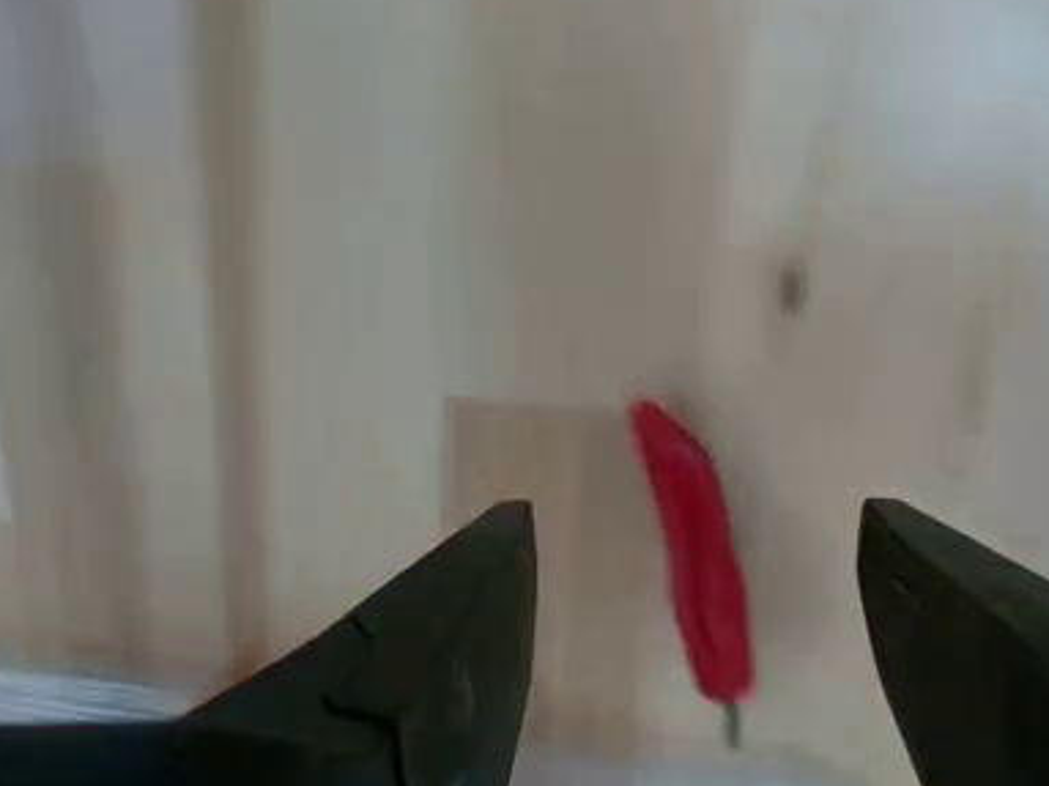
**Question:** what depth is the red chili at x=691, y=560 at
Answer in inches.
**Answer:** 6.0 inches.

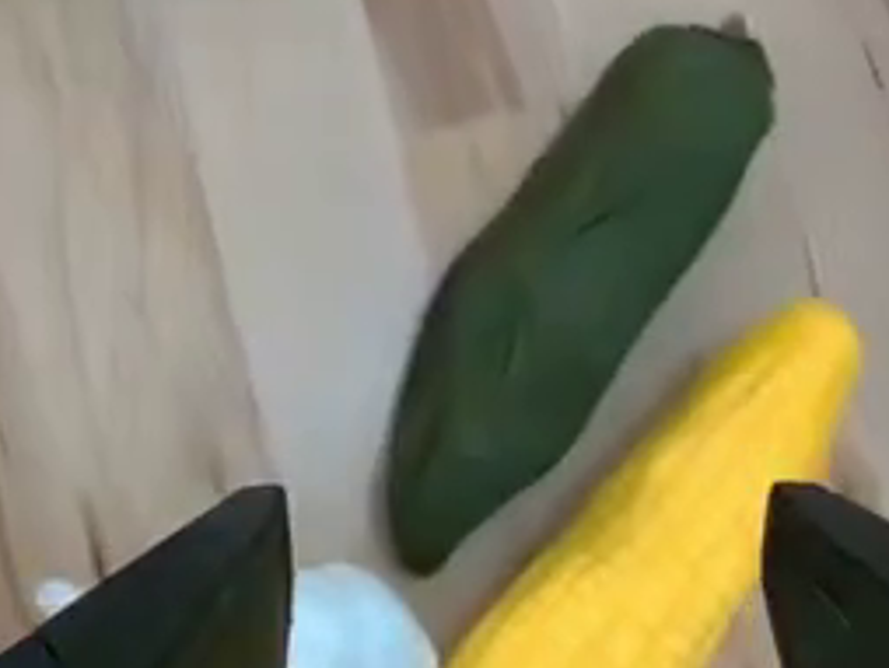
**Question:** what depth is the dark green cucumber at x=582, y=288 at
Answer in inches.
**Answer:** 8.7 inches.

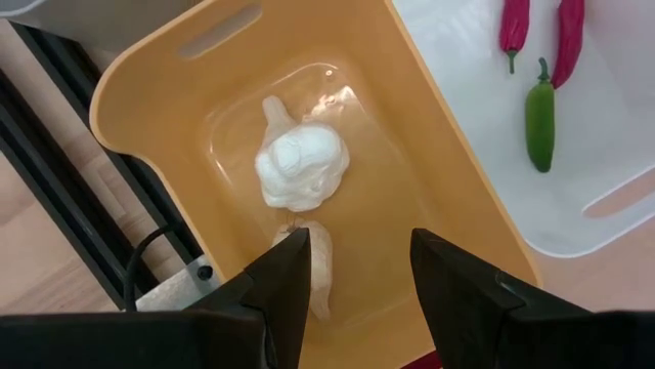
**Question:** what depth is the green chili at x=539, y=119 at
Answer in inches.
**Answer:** 8.2 inches.

